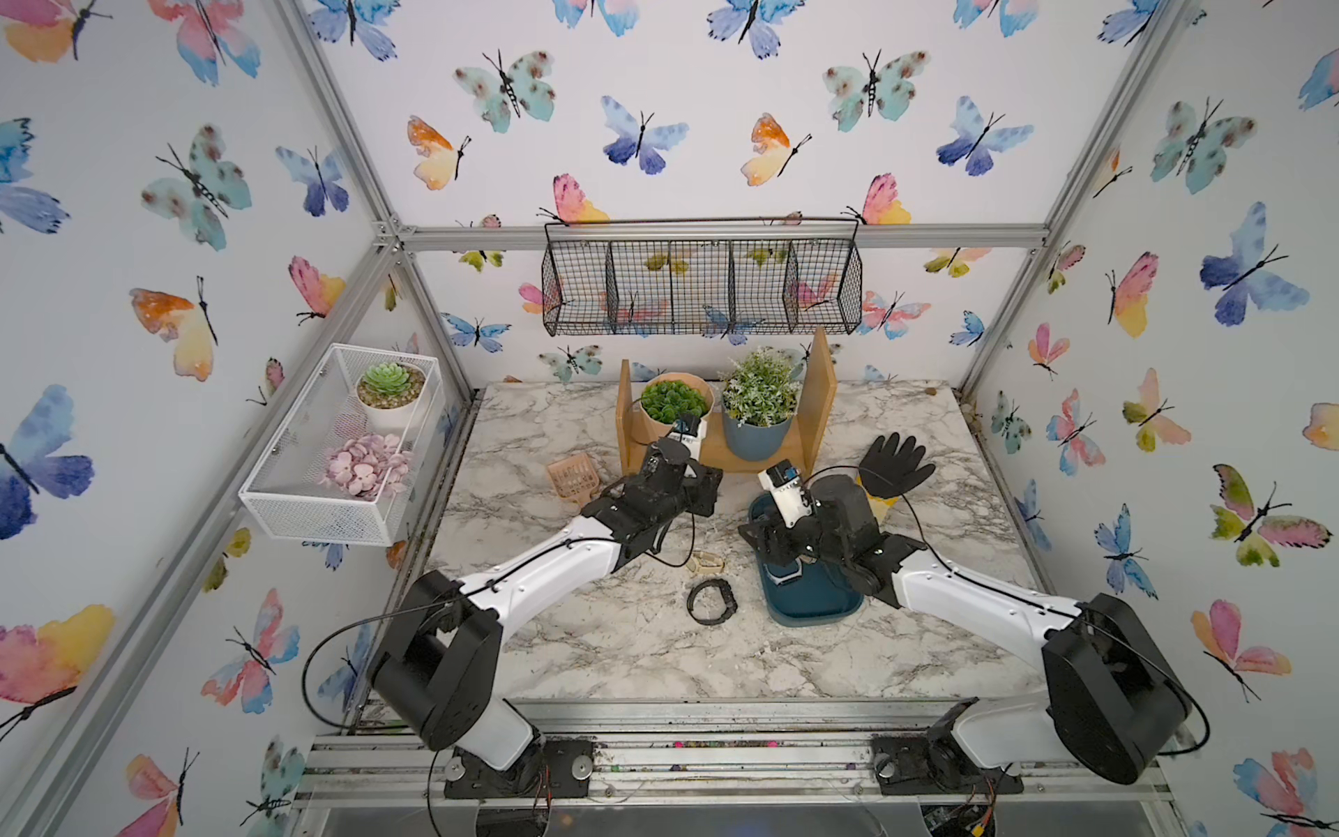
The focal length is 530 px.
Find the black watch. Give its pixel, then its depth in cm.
(731, 608), 86.8 cm
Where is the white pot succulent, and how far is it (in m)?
(387, 393), 0.726 m
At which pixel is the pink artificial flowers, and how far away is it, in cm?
(369, 465), 63.5 cm
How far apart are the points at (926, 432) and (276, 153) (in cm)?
123.0
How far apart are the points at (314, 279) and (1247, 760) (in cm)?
139.7
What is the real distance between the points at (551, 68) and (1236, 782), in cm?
131.0
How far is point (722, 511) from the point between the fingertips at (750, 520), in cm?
16.6
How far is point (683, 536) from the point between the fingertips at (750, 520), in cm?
18.2
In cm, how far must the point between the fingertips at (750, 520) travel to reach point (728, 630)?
19.1
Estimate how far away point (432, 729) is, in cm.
43.2
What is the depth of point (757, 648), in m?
0.86
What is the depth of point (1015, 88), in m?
0.80
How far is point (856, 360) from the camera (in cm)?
122.2
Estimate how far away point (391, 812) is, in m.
0.72
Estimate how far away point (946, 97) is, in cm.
81.2
